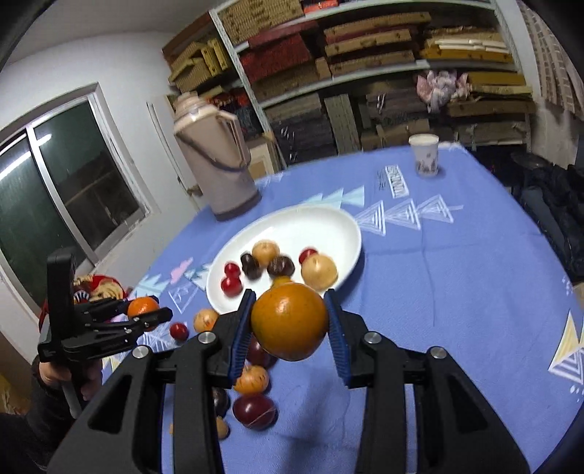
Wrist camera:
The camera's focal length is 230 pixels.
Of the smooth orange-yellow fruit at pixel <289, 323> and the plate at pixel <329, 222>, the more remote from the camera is the plate.
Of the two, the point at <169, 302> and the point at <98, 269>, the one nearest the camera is the point at <169, 302>.
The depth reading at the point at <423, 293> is 227 millimetres.
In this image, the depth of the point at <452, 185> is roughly 362 millimetres.
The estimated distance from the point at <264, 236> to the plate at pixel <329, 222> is 134 millimetres.
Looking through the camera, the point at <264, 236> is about 444 millimetres away.
